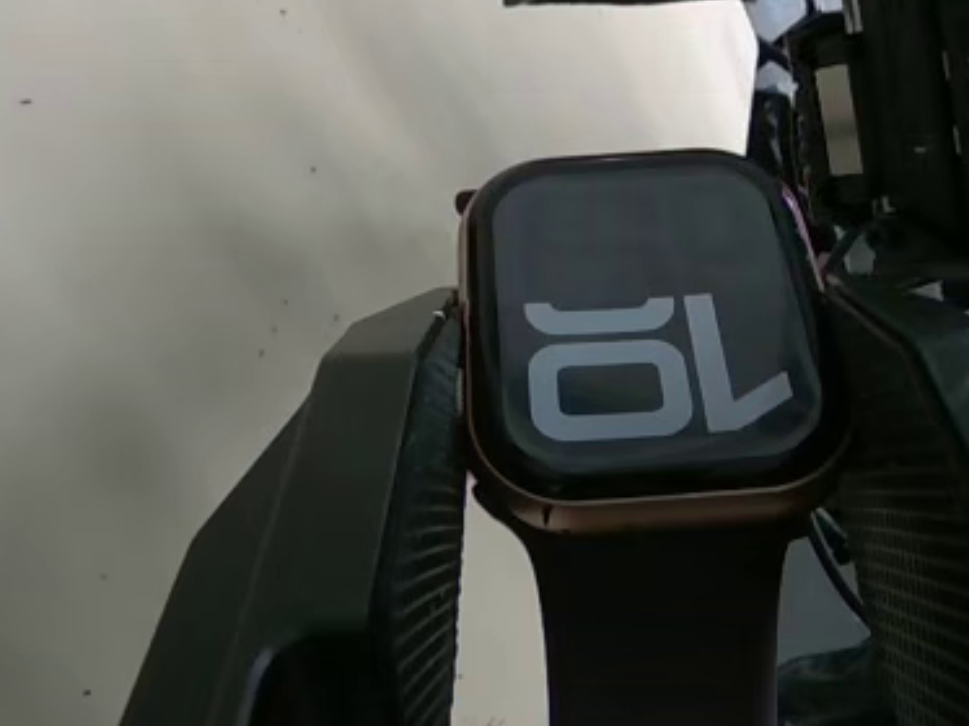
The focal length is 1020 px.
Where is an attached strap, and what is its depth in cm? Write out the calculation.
Position in the image: (661, 688)
Edge pixels: (547, 684), (775, 684)
Size in pixels = 775 - 547 = 228 px
Actual size ≈ 2.0 cm
Distance from the camera = focal length · actual size / size in pixels = 1020 · 2.0 / 228 = 8.9 cm
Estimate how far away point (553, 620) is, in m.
0.089
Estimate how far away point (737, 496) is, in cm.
8.4
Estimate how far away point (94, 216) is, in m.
0.148
